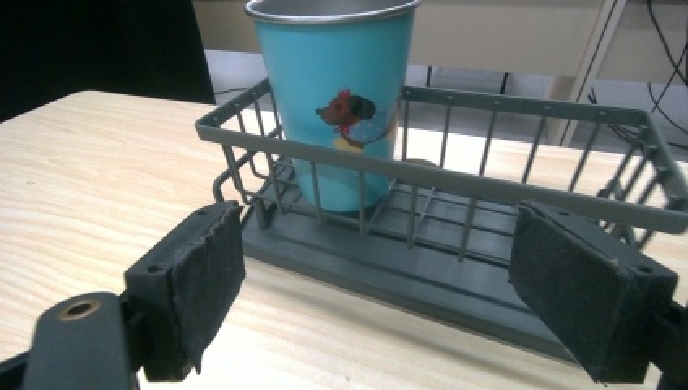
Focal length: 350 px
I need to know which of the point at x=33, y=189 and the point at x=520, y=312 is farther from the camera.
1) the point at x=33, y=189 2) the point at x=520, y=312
1
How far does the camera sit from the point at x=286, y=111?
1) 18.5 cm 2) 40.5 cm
1
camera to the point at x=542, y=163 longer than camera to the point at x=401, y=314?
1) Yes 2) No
1
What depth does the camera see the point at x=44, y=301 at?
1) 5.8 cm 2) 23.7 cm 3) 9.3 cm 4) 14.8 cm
2
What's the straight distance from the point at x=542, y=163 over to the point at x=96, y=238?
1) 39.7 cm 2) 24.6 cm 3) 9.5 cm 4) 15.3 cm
1
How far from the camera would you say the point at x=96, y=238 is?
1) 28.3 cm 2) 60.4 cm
1
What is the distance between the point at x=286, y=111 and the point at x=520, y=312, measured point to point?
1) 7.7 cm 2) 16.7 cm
2
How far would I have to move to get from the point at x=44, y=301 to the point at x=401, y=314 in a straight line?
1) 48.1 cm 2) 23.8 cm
2
